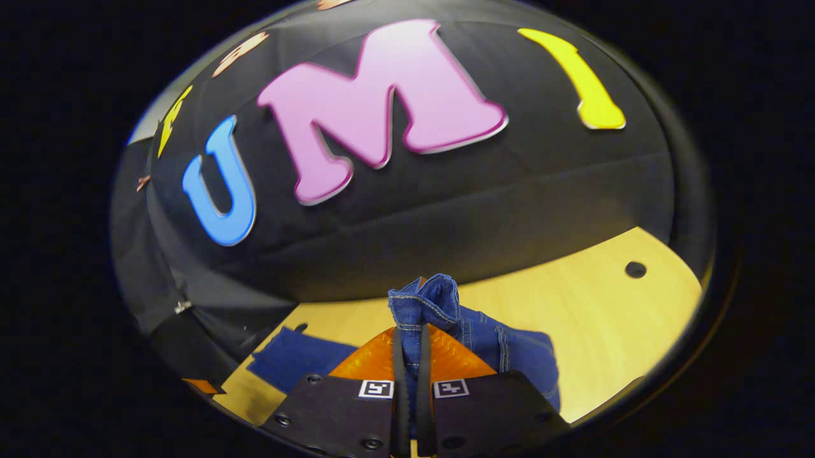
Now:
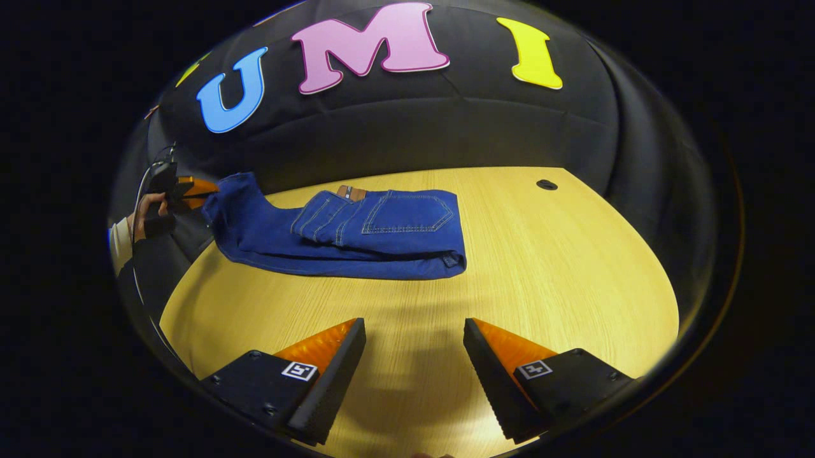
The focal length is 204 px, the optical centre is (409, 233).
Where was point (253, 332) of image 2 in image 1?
out of view
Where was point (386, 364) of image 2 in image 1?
out of view
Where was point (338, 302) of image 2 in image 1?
out of view
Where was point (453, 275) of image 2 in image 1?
out of view
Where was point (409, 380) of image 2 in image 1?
out of view
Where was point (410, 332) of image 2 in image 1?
out of view
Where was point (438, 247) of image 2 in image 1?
out of view
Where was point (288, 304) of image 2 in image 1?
out of view
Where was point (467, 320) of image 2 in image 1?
out of view
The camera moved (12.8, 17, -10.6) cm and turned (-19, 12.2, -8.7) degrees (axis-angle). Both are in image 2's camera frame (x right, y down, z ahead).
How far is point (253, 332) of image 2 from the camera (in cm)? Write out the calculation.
Same point in image 1: out of view, so can't triangulate
Depth: about 20.4 cm
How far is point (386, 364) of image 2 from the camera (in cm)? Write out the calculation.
Same point in image 1: out of view, so can't triangulate
Depth: about 16.7 cm
